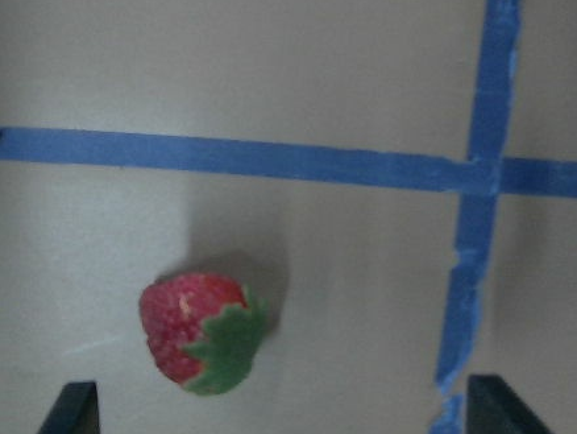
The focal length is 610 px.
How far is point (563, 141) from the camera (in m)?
0.159
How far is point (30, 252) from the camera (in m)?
0.183
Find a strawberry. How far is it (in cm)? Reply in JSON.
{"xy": [202, 319], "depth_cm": 16.1}
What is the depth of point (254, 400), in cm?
18.1
